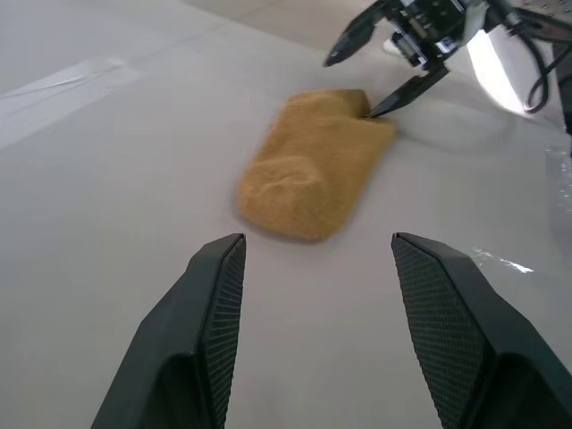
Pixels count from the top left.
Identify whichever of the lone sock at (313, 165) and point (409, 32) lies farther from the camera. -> point (409, 32)
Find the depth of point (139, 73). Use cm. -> 29.8
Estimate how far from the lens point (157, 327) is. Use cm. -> 6.3
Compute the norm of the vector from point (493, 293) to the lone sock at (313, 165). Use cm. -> 16.0
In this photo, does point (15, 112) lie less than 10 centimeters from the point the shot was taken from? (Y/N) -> N
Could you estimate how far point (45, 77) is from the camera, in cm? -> 27.9
